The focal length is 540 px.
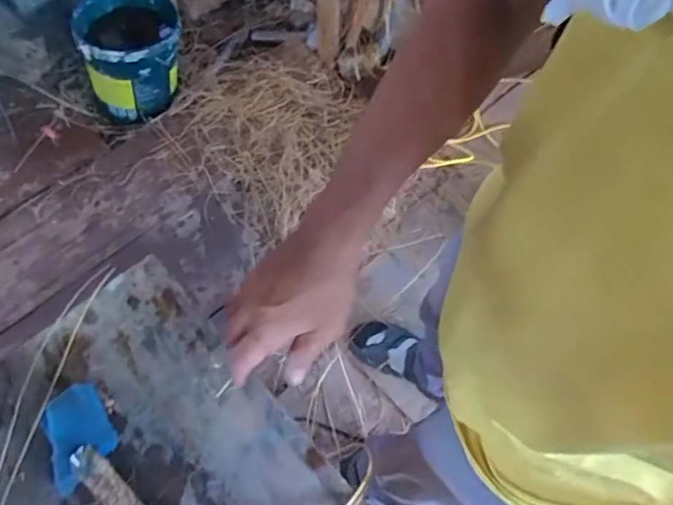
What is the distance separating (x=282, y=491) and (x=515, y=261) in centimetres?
34.5

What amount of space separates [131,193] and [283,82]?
551mm

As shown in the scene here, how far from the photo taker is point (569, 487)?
488 millimetres

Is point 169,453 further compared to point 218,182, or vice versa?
point 218,182

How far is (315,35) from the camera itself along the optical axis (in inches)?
66.78

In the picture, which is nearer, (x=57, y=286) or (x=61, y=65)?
(x=57, y=286)

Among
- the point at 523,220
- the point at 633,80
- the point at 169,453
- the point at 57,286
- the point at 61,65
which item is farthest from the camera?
the point at 61,65

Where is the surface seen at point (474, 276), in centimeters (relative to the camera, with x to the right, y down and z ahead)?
(10.9, 1.9, 46.3)

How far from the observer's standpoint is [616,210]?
277mm

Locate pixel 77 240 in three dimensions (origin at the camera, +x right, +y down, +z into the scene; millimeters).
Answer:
(-687, -30, 1352)

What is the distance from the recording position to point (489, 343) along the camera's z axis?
44.0 centimetres

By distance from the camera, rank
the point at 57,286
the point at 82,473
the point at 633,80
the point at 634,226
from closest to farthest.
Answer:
the point at 633,80 < the point at 634,226 < the point at 82,473 < the point at 57,286

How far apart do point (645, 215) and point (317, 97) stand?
138.3 centimetres

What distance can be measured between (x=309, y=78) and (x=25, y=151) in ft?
2.855

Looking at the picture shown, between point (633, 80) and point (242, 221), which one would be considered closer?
point (633, 80)

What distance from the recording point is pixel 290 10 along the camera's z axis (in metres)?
1.802

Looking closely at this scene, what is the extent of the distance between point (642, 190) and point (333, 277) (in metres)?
0.218

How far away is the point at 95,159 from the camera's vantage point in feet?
4.791

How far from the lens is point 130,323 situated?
60.1cm

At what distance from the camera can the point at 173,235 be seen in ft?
4.509

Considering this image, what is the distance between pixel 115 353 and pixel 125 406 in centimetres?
6.0

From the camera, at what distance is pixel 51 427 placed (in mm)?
499

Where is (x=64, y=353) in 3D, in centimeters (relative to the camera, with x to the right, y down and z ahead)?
(-30.1, 11.3, 56.6)
